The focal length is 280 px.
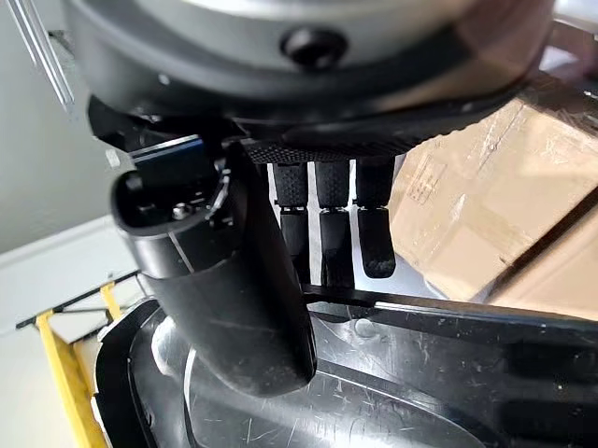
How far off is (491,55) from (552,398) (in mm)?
108

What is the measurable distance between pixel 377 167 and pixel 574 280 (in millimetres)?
357

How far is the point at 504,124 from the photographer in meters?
0.32

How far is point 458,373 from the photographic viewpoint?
0.10 m

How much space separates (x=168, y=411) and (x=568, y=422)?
18.8 centimetres

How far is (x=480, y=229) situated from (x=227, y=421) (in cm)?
39.8

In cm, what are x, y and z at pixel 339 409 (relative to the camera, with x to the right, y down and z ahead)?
(1.5, 6.5, 10.4)

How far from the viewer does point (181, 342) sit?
6.11 inches

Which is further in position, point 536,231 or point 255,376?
point 536,231

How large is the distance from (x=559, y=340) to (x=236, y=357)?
0.329 ft

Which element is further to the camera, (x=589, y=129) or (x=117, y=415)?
(x=589, y=129)

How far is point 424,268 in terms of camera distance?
49.0 centimetres

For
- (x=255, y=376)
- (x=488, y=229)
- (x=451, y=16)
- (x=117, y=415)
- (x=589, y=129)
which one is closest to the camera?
(x=451, y=16)

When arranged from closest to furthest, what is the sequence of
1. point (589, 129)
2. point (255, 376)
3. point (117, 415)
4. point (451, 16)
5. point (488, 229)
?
point (451, 16) < point (255, 376) < point (117, 415) < point (589, 129) < point (488, 229)

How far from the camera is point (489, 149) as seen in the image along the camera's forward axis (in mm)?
341

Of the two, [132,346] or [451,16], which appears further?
[132,346]

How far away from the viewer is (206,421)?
0.15 metres

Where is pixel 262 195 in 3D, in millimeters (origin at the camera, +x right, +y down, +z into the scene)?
(-8, -9, 65)

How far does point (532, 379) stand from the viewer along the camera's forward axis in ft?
0.30

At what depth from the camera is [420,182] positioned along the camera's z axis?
1.429ft

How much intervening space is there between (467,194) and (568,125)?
128 mm

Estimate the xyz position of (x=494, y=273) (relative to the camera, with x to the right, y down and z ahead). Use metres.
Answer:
(0.283, 0.056, 0.404)

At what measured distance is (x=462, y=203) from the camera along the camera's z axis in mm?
396
